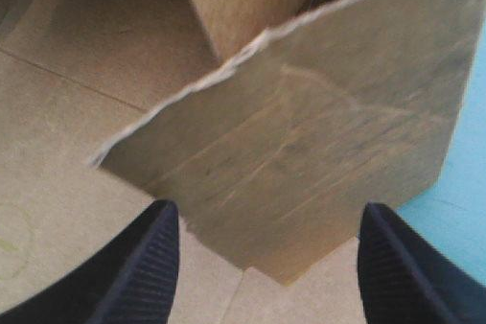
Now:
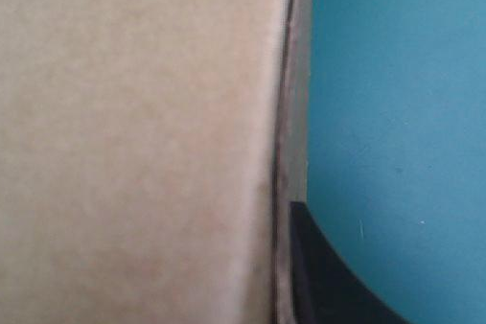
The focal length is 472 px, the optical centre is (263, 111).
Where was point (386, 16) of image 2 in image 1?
out of view
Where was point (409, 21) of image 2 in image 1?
out of view
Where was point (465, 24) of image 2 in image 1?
out of view
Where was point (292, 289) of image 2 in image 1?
on the gripper
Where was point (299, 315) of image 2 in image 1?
on the gripper
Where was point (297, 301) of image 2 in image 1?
on the gripper
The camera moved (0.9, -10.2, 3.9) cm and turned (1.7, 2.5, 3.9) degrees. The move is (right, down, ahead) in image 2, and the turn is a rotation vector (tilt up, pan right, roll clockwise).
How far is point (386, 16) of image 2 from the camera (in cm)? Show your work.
Match in image 1: out of view, so can't triangulate
Depth by eye ~ 28.6 cm
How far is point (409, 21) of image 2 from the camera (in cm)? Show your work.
Match in image 1: out of view, so can't triangulate
Depth by eye ~ 28.2 cm
